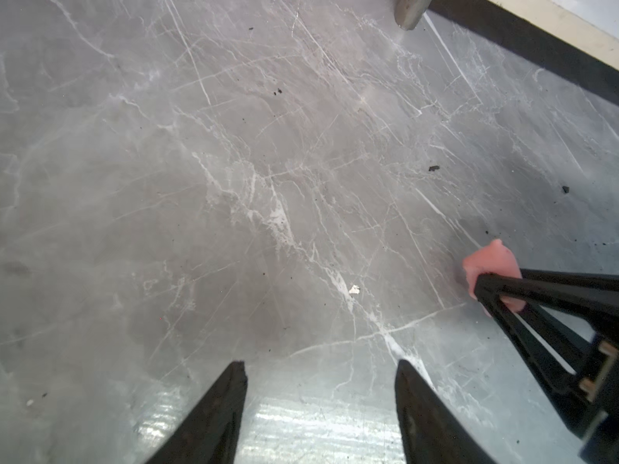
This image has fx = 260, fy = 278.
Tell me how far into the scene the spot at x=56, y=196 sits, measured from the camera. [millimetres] It's roughly 157 mm from the lens.
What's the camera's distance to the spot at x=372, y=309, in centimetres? The spot at x=372, y=309 sits about 18.1 cm away.
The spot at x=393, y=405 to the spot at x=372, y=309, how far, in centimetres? Looks like 5.9 cm.
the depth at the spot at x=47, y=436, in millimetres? I'd say 138 mm.
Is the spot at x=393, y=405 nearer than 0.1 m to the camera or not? no
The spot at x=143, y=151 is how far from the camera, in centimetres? Estimated at 17.0 cm.
